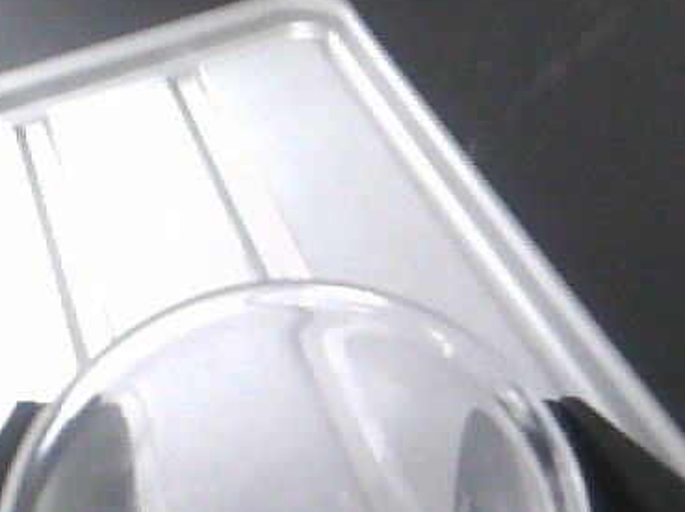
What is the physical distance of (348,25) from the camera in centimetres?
24.9

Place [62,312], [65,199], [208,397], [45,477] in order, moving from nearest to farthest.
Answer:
[45,477] < [208,397] < [62,312] < [65,199]

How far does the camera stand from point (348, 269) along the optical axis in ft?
0.67

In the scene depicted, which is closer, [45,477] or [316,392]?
[45,477]

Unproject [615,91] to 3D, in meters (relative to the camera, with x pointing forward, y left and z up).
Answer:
(0.240, -0.070, 0.043)

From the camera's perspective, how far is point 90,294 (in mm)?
205

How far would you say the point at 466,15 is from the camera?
265 mm

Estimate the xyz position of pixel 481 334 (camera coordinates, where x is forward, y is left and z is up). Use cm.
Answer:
(19.1, -2.8, -1.6)

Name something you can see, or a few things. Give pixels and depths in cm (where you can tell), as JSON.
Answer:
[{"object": "small clear glass beaker", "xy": [296, 505]}, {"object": "silver tray", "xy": [116, 256], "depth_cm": 21.1}]

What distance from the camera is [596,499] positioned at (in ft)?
0.31

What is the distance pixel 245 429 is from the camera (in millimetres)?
125

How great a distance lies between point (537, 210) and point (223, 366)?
11.9 cm

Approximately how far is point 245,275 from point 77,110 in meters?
0.07

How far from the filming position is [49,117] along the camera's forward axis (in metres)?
0.24

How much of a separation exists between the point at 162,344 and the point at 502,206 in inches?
4.32

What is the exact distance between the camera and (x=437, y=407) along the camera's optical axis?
116mm

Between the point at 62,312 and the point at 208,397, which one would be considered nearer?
the point at 208,397

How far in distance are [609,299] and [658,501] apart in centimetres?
11.4
